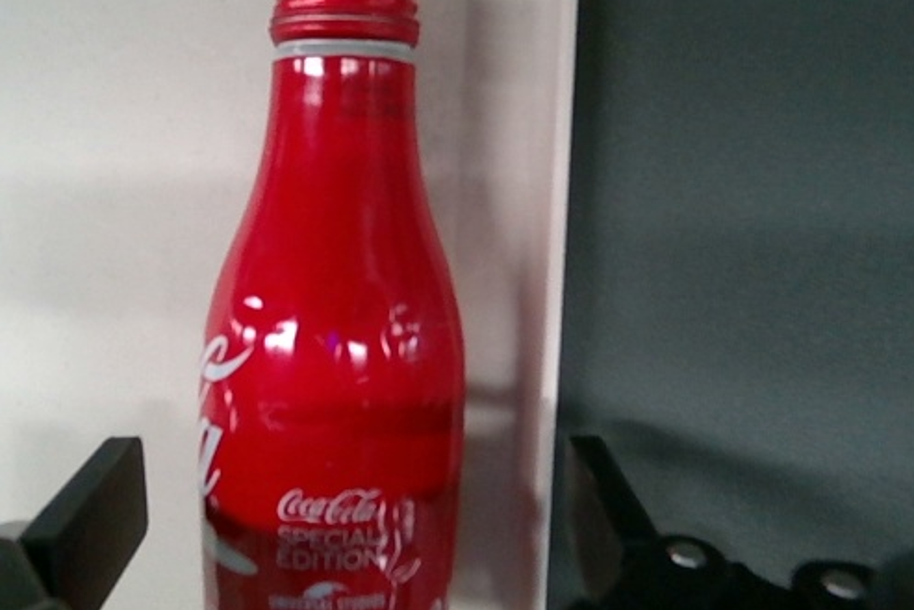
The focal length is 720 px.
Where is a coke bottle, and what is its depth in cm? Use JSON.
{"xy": [332, 371], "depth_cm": 13.1}
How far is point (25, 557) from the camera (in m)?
0.097
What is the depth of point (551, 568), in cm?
17.8
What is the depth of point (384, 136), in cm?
14.1
